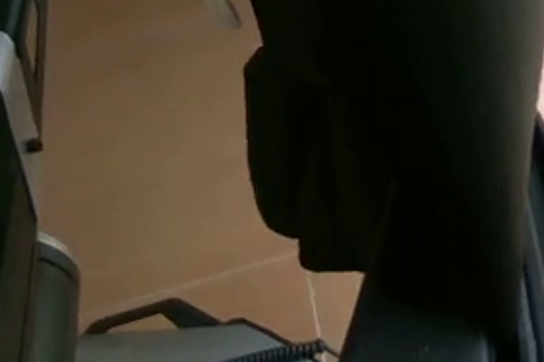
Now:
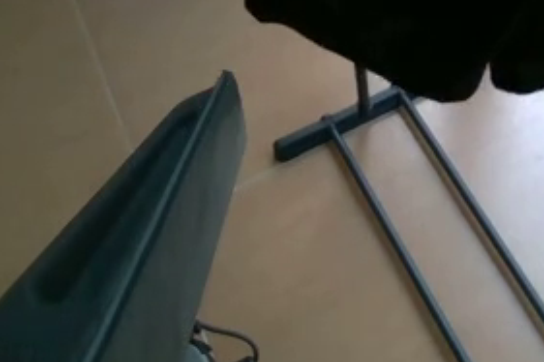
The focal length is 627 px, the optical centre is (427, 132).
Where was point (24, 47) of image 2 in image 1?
[221, 77]
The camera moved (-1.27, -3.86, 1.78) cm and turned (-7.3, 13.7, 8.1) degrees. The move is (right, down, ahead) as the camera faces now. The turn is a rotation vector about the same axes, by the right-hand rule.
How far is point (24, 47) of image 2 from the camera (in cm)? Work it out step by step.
In image 1: (221, 77)
Lens distortion: too large to triangulate
Estimated depth: about 130.7 cm
